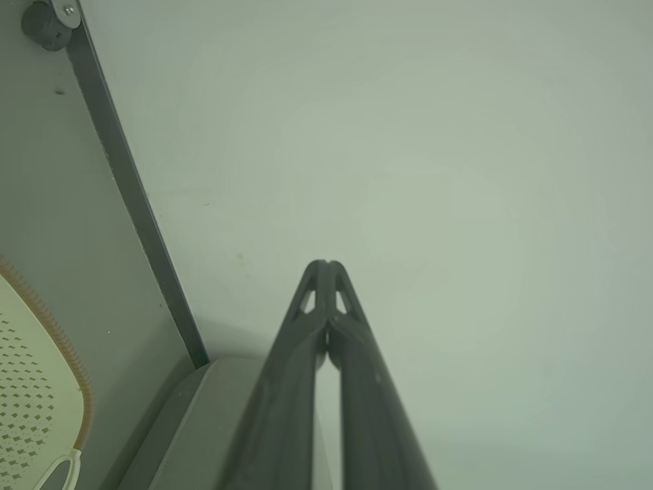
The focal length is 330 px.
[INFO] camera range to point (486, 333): 68.4 cm
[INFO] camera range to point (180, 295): 73.2 cm
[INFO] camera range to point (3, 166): 44.8 cm
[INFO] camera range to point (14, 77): 46.6 cm
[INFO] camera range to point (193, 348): 79.9 cm
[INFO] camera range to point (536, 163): 55.4 cm
